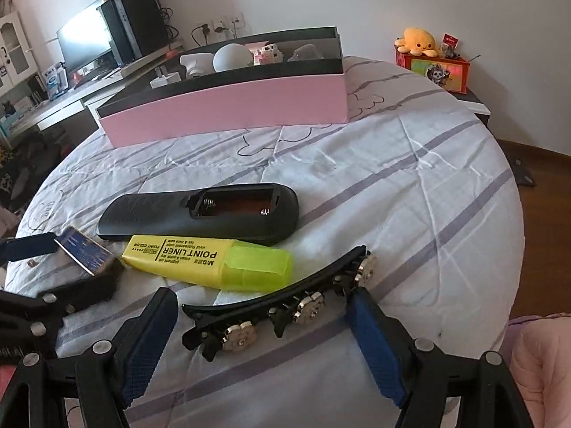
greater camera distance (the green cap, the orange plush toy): the orange plush toy
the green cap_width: 0.8in
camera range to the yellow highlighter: 5.0in
